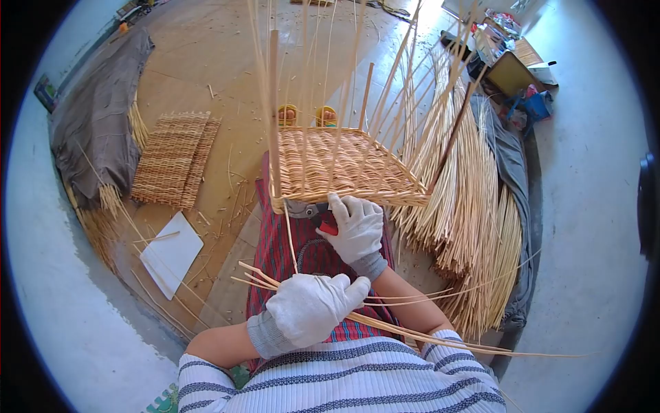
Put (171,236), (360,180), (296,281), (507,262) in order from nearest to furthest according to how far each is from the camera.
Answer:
(296,281), (360,180), (171,236), (507,262)

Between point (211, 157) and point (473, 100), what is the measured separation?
191.3 centimetres

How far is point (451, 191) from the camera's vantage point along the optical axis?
3.074ft

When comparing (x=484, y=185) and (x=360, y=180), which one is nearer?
(x=360, y=180)

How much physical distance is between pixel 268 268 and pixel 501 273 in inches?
48.19

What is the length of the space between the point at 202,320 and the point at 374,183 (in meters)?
0.894

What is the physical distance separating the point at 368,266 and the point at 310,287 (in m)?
0.175

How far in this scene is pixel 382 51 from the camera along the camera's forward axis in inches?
48.96

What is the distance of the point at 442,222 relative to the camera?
86.9 centimetres

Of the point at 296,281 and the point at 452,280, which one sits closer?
the point at 296,281

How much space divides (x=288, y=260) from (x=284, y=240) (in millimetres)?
49

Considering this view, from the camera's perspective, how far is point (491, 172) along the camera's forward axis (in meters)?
1.054

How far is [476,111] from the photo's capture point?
1.243m

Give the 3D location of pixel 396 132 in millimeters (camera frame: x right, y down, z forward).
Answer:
(364, -412, 1090)

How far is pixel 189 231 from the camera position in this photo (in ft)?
2.571

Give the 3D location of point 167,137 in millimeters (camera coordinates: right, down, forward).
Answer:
(-845, -356, 814)

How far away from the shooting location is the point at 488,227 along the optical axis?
3.025 ft

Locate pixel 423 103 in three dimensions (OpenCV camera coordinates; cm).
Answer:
(59.6, -66.1, 116.3)

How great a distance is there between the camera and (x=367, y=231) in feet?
1.243

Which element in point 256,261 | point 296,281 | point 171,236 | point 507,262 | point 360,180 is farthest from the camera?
point 507,262

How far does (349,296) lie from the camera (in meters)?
0.235

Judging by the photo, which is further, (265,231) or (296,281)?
(265,231)

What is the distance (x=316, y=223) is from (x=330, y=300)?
0.207 m
